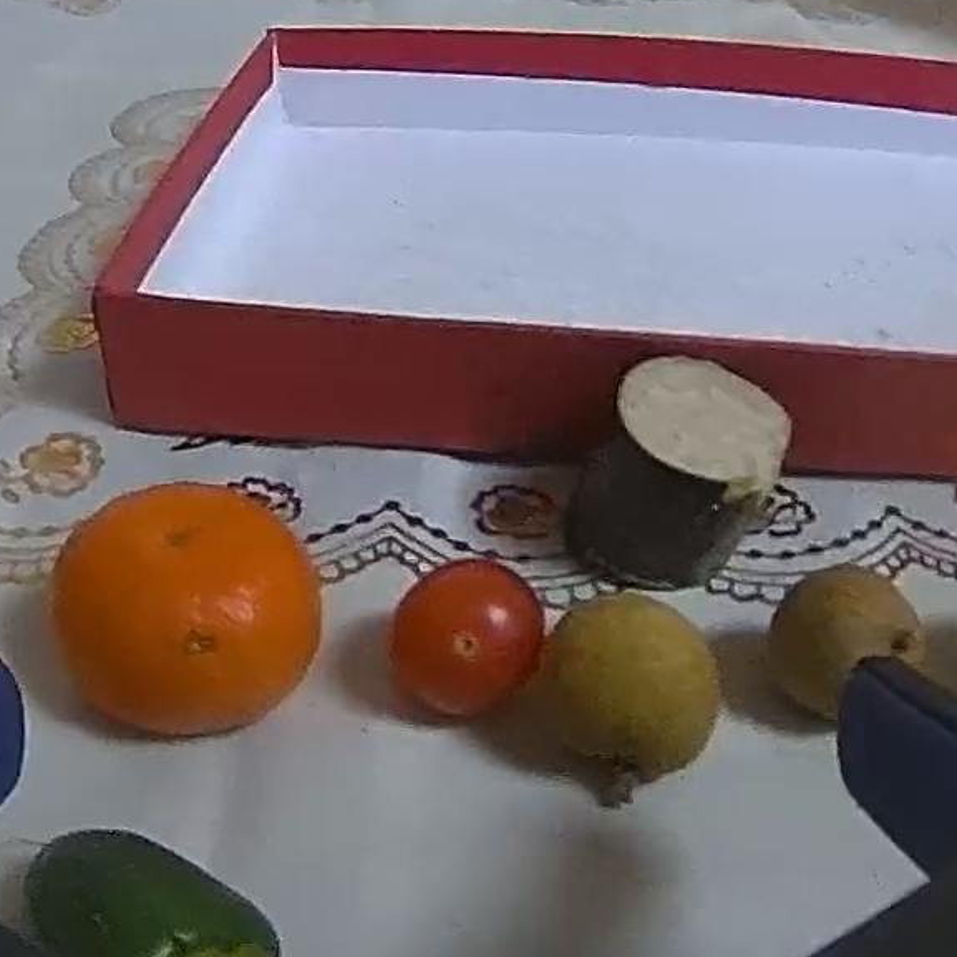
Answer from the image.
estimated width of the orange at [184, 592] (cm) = 4.3
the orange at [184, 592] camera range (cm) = 18.2
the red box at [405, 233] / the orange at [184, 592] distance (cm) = 17.7
